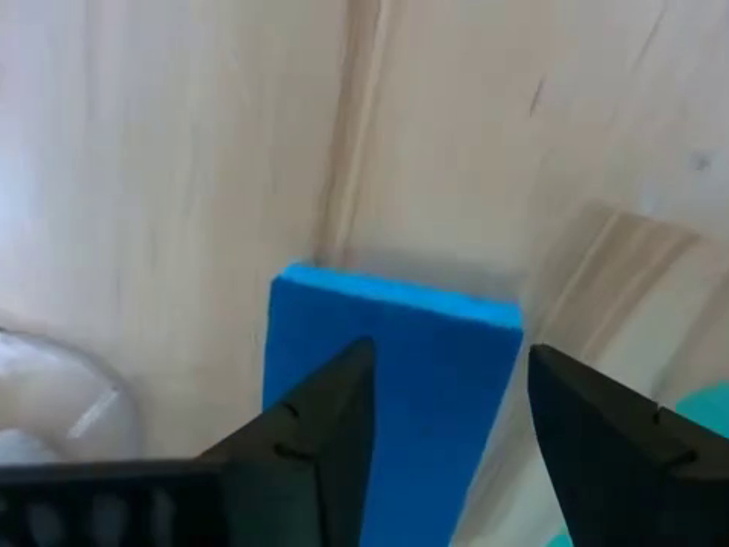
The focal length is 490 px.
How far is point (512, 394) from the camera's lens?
5.39 inches

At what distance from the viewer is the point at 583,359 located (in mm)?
128

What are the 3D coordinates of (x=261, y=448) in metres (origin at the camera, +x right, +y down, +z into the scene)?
(-0.013, 0.022, 0.063)

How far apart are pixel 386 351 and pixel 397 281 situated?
0.018m

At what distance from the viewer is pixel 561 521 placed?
15.7 centimetres

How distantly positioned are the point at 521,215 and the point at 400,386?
0.170 feet

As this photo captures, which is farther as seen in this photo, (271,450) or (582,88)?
(582,88)

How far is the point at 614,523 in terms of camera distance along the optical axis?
0.067 metres

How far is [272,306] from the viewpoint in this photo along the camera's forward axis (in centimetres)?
12.2

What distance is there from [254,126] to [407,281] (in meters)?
0.052

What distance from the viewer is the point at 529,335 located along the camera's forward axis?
128 millimetres

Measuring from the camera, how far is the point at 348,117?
111 millimetres

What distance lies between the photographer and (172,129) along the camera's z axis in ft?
0.390

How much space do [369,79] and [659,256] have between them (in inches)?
3.14

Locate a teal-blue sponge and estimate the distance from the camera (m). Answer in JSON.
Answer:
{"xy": [395, 380], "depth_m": 0.123}

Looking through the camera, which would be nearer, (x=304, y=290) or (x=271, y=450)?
(x=271, y=450)

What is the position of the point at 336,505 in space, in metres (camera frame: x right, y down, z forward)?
(-0.004, 0.034, 0.073)
